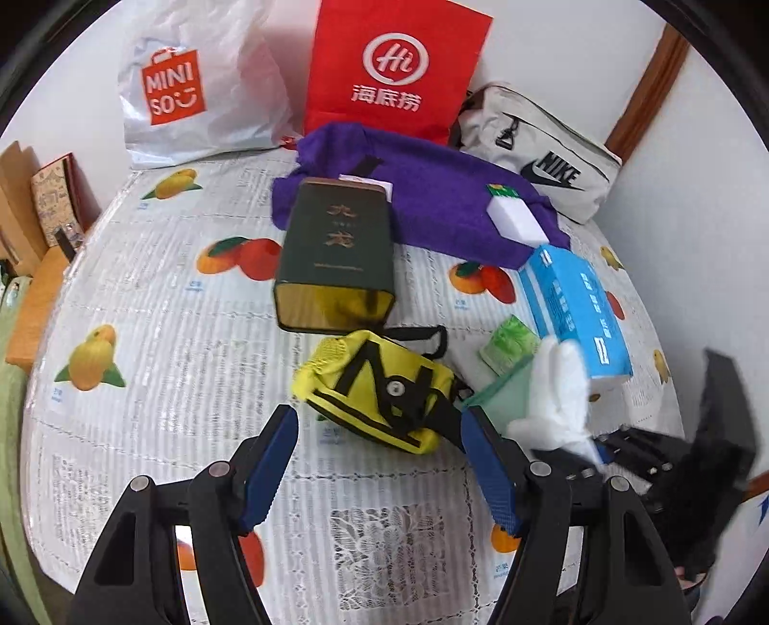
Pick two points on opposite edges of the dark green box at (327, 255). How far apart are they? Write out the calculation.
Actual span ≈ 7.5 cm
Edge pixels: (281, 253), (393, 260)
Apparent span = √((393 − 281)² + (260 − 253)²) = 112 px
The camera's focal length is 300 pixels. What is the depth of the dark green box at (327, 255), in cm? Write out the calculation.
Depth = focal length × actual span / apparent span = 300 × 7.5 / 112 = 20.1 cm
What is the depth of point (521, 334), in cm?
24.1
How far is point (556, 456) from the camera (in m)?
0.156
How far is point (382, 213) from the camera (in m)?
0.219
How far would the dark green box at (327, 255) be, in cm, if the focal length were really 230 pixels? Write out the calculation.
Depth = focal length × actual span / apparent span = 230 × 7.5 / 112 = 15.4 cm
